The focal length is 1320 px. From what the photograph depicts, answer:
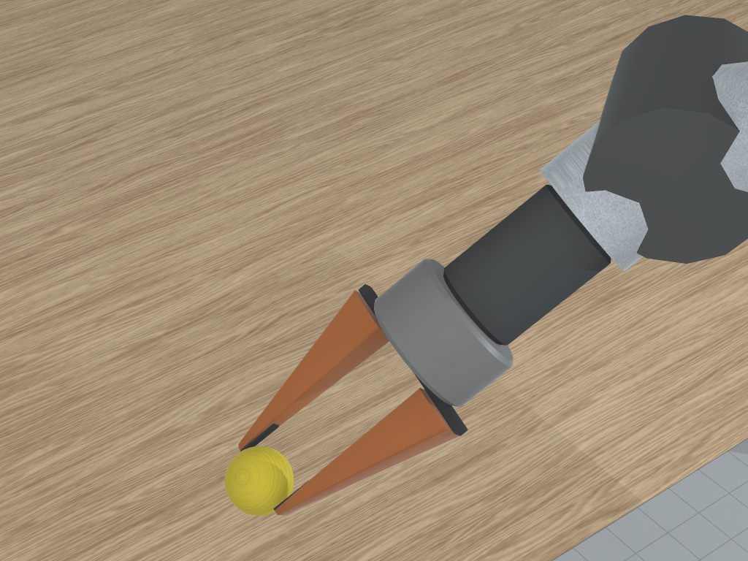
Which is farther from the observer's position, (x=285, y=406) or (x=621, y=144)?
(x=285, y=406)

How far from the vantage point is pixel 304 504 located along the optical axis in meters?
0.746

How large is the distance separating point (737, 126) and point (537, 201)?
0.116 metres

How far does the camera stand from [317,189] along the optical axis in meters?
3.042

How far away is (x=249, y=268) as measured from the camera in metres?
2.815

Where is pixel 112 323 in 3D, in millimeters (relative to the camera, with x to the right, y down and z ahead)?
(-533, 89, 2688)

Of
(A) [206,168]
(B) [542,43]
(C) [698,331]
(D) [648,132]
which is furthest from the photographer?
(B) [542,43]

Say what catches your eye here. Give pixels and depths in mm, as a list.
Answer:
- ball (258,480): 741 mm

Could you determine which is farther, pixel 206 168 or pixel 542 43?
pixel 542 43

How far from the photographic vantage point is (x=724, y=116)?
0.639 meters

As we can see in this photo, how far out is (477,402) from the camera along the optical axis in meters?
2.452

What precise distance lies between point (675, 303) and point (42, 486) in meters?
1.276

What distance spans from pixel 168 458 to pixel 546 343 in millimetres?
761

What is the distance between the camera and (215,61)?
3.558 meters

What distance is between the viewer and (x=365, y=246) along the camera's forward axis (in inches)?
112.47

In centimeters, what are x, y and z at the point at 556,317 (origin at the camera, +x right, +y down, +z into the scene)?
(36.4, 7.4, 263.5)

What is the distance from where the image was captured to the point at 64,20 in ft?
12.479

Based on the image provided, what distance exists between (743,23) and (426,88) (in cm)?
91.4
